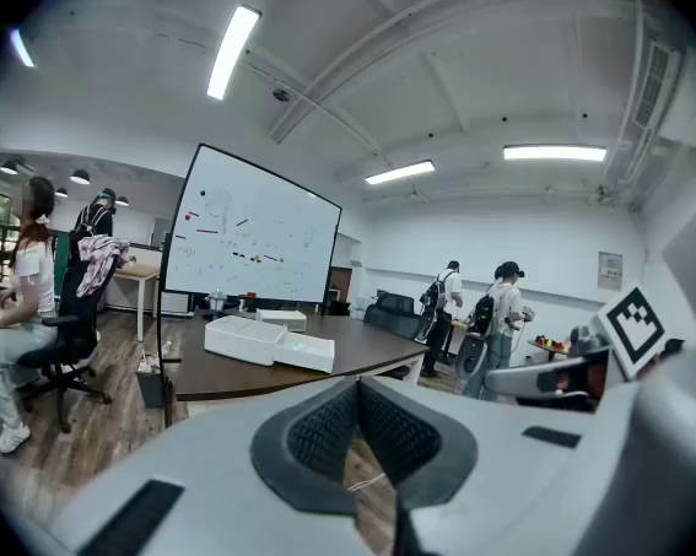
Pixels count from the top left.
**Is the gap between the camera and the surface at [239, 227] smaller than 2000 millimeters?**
yes

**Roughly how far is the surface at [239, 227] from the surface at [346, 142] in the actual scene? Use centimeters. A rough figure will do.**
approx 294 centimeters

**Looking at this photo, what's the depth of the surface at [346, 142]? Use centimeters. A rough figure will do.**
Somewhere near 298 centimeters.

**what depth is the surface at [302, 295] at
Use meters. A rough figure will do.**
The surface at [302, 295] sits about 1.48 meters away.

